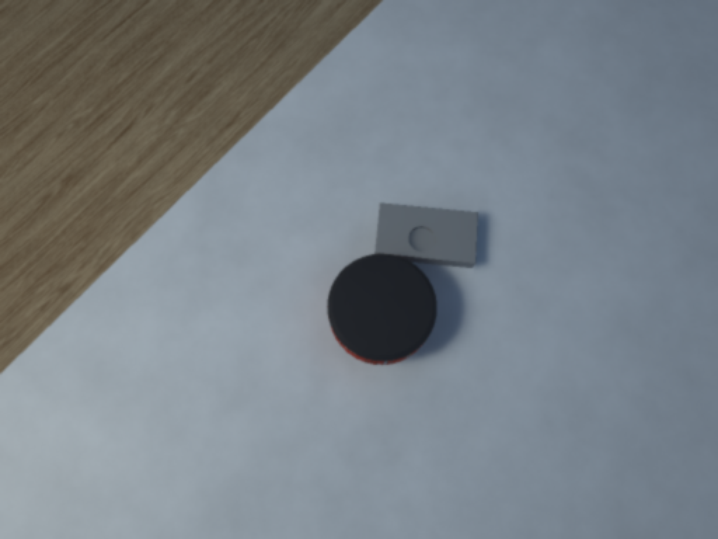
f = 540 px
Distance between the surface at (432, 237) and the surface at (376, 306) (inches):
3.3
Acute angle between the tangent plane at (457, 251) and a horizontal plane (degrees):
0
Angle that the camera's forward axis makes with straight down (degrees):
16
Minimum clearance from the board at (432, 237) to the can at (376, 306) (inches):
0.2
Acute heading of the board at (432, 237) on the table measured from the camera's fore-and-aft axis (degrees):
84
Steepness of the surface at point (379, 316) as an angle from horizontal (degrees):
0
